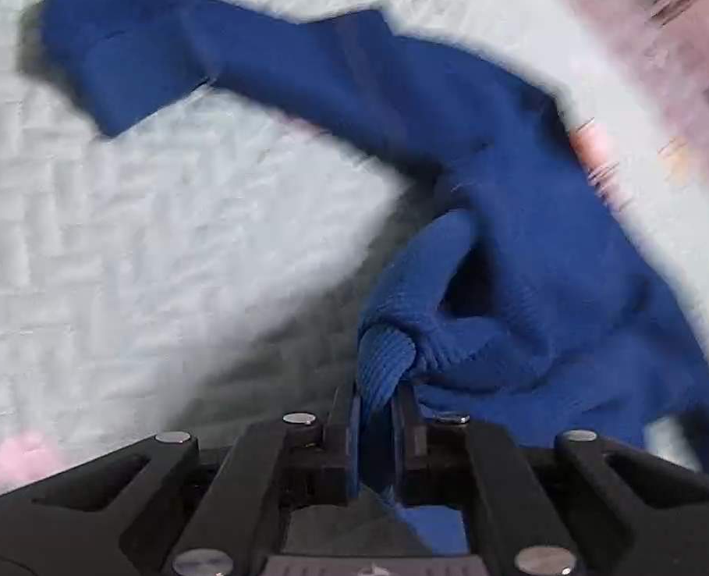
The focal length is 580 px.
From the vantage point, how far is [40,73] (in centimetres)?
23.4

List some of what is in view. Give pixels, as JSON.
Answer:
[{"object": "blue knit sweater", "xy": [506, 223]}]

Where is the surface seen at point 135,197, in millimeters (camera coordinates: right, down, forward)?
(-100, -40, 248)

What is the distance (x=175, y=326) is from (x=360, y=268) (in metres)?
0.118

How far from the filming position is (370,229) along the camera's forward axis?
33.7 cm

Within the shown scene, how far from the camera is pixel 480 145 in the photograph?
0.381m

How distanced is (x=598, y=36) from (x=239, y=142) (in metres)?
0.840

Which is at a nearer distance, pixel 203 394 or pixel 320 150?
pixel 203 394

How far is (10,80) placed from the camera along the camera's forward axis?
0.729ft

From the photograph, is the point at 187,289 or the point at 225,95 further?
the point at 225,95

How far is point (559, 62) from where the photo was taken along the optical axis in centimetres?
67.3

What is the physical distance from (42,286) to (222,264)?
0.087 meters

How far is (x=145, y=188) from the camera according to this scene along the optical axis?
0.830 feet

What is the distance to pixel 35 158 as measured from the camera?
8.67 inches

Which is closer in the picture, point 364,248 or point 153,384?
point 153,384

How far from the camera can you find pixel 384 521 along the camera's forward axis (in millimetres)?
248

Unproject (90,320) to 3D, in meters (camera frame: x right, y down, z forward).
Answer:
(-0.105, 0.014, 0.215)

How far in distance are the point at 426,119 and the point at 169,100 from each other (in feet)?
0.559
